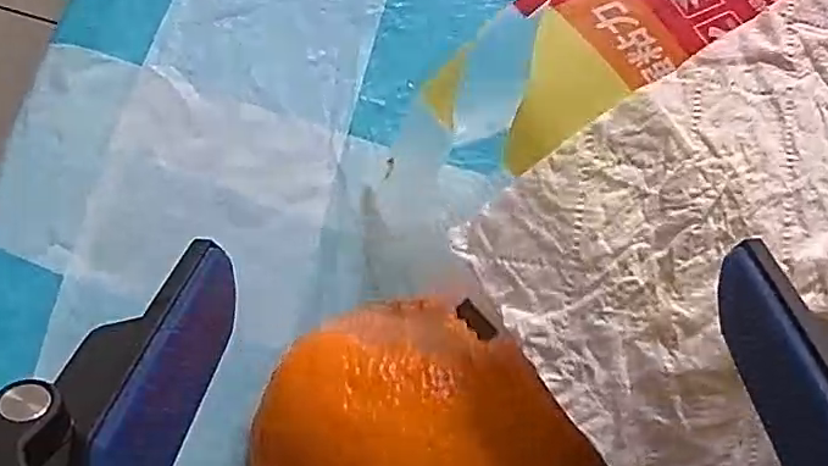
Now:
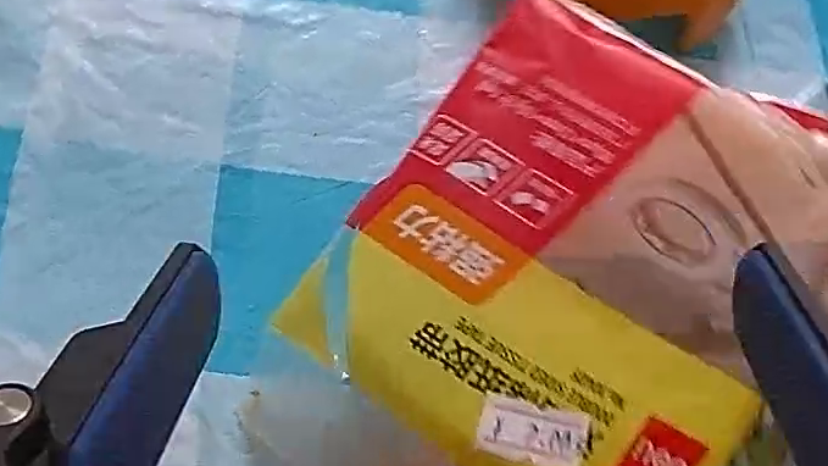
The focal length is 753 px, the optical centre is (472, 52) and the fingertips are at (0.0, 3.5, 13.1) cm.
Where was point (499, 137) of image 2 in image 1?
out of view
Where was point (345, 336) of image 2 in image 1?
[521, 98]
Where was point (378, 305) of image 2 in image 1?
[555, 75]
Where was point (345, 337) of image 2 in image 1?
[520, 99]
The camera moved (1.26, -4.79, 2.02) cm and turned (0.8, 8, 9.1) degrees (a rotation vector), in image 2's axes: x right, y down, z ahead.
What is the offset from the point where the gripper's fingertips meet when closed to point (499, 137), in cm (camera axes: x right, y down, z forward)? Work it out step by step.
Match in image 1: out of view, so can't triangulate
Depth by eye ≈ 17.1 cm
Right of the camera = (x - centre x) * depth / focal length = (499 - 472) * 17.1 / 753 = 0.6 cm
Down from the camera = (y - centre y) * depth / focal length = (137 - 52) * 17.1 / 753 = 1.9 cm
From the fingertips = (right, down, depth) - fingertips = (0.6, 1.9, 17.1) - (0.0, 3.5, 13.1) = (0.6, -1.6, 4.0) cm
Would the fingertips close on that exact spot? no
